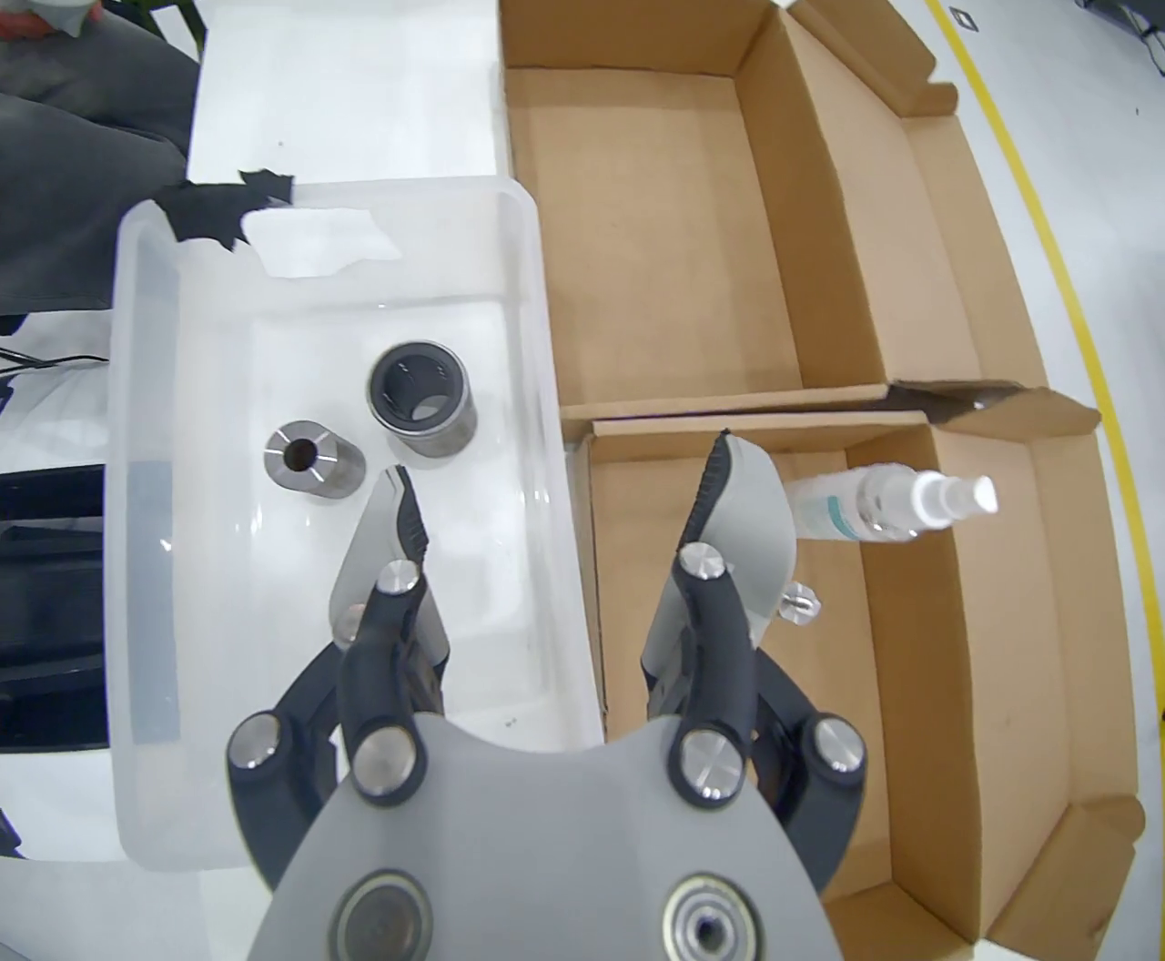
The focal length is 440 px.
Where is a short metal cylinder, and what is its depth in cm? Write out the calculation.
Location: (305, 459)
Edges: (307, 492), (322, 426)
Size in pixels = sqrt((322 - 307)^2 + (492 - 426)^2) = 68 px
Physical size: about 3.6 cm
Depth = focal length * physical size / size in pixels = 440 * 3.6 / 68 = 23.3 cm
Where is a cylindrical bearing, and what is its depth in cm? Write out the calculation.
Location: (419, 389)
Edges: (392, 432), (461, 363)
Size in pixels = sqrt((461 - 392)^2 + (432 - 363)^2) = 98 px
Physical size: about 5.0 cm
Depth = focal length * physical size / size in pixels = 440 * 5.0 / 98 = 22.4 cm
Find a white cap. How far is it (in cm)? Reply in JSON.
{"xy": [940, 499], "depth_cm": 18.2}
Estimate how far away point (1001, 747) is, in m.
0.241
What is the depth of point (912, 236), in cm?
32.6
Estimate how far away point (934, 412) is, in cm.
25.4
